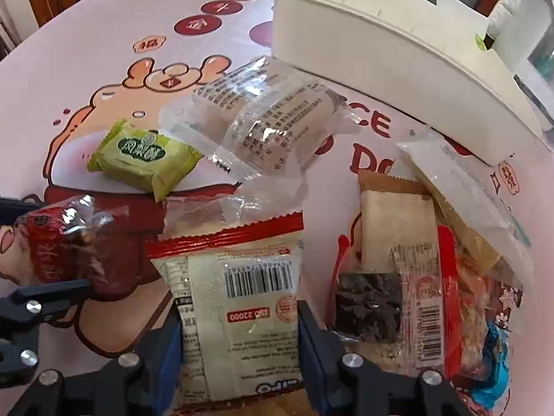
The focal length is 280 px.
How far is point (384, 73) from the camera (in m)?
0.193
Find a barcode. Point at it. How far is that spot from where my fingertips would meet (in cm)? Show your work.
Where the fingertips would meet: at (242, 311), depth ≈ 12.9 cm
Barcode: at (255, 279), depth ≈ 10.3 cm
Forward = object depth - fingertip depth = 10.3 - 12.9 = -2.6 cm
Right of the fingertips ≈ 0.5 cm
Down from the fingertips ≈ -2.0 cm
Straight-line distance = sqrt(forward^2 + right^2 + down^2) = sqrt((-2.6)^2 + 0.5^2 + (-2.0)^2) = 3.3 cm
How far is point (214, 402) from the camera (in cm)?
9.2
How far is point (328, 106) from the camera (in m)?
0.166
